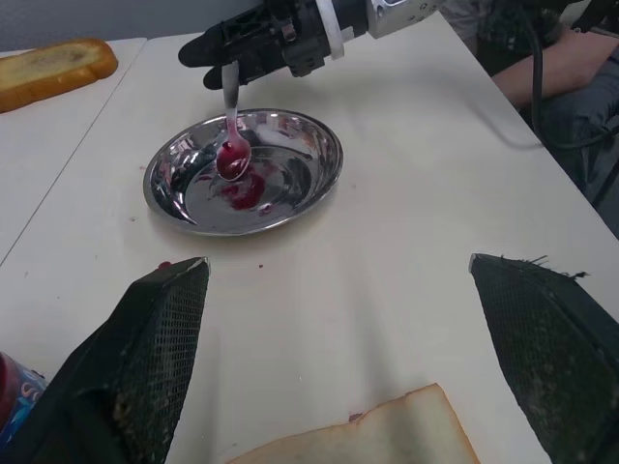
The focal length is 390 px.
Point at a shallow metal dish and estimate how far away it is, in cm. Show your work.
Location: (297, 157)
Endpoints: (145, 195), (342, 151)
Size in pixels = √((342 - 145)² + (195 - 151)²) = 202 px
Real size ≈ 13.7 cm
Depth = focal length · real size / size in pixels = 390 · 13.7 / 202 = 26.5 cm
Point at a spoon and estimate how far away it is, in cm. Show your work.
Location: (235, 152)
Endpoints: (234, 62), (234, 180)
Size in pixels = 180 - 62 = 118 px
Real size ≈ 8.9 cm
Depth = focal length · real size / size in pixels = 390 · 8.9 / 118 = 29.4 cm
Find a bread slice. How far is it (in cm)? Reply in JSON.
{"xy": [416, 429], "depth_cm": 15.5}
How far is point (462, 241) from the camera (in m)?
0.231
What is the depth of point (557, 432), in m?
0.070
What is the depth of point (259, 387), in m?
0.185
